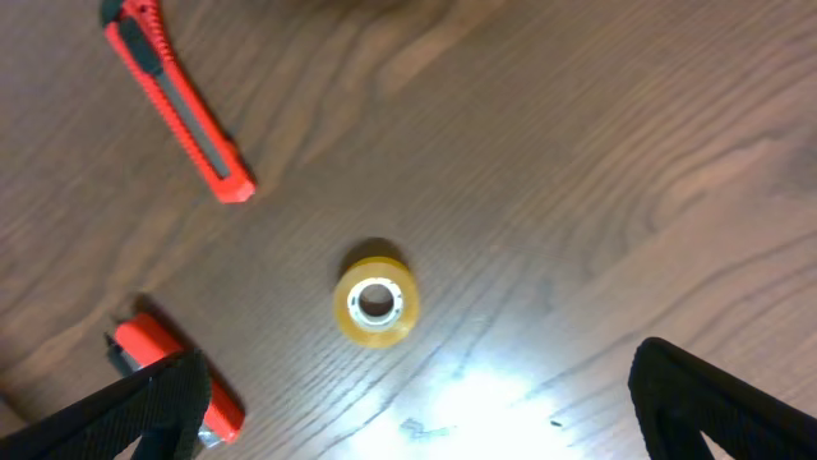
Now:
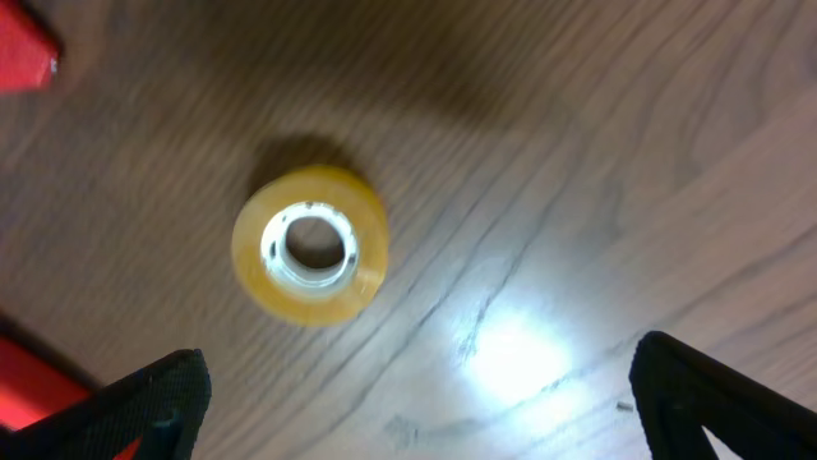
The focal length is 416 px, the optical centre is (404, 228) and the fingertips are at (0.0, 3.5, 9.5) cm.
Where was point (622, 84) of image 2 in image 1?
[551, 227]
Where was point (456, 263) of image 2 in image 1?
[456, 319]
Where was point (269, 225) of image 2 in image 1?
[354, 287]
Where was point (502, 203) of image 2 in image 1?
[484, 286]
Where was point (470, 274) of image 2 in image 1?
[463, 326]
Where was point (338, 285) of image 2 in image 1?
[387, 325]
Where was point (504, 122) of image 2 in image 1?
[488, 240]
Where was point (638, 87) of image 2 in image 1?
[560, 229]
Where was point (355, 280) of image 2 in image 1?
[397, 323]
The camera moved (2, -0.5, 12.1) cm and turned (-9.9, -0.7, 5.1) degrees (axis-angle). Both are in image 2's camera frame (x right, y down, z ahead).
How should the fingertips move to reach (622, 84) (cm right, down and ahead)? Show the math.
Same point in image 1: (551, 227)
Lens distortion: small
Corrected for the turn = (551, 227) rotated by (9.9, 0.7, -5.1) degrees = (556, 141)
Shift in x = 556 − 622 = -66 px
Pixels from centre = 556 − 404 = 152 px
Depth = (focal length × move right − pixels from centre × move ahead) ÷ shift = (416 × 2 − 152 × 12.1) ÷ (-66) = (832 − 1839.2) ÷ (-66) = -1007.2 ÷ (-66) = 15.3 cm
Right of the camera = (x − centre x) × depth ÷ focal length = (622 − 404) × 15.3 ÷ 416 = 8.0 cm
Down from the camera = (y − centre y) × depth ÷ focal length = (84 − 228) × 15.3 ÷ 416 = -5.3 cm
From the fingertips = (right, down, depth) − fingertips = (8.0, -5.3, 15.3) − (0.0, 3.5, 9.5) = (8.0, -8.8, 5.8) cm
Between the fingers? no
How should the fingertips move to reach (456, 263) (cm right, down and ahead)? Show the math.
Same point in image 1: (456, 319)
Lens distortion: small
Corrected for the turn = (456, 319) rotated by (9.9, 0.7, -5.1) degrees = (465, 241)
Shift in y = 241 − 263 = -22 px
Pixels from centre = 241 − 228 = 13 px
Depth = (focal length × move down − pixels from centre × move ahead) ÷ shift = (416 × (-0.5) − 13 × 12.1) ÷ (-22) = (-208 − 157.3) ÷ (-22) = -365.3 ÷ (-22) = 16.6 cm
Right of the camera = (x − centre x) × depth ÷ focal length = (456 − 404) × 16.6 ÷ 416 = 2.1 cm
Down from the camera = (y − centre y) × depth ÷ focal length = (263 − 228) × 16.6 ÷ 416 = 1.4 cm
From the fingertips = (right, down, depth) − fingertips = (2.1, 1.4, 16.6) − (0.0, 3.5, 9.5) = (2.1, -2.1, 7.1) cm
Between the fingers? no
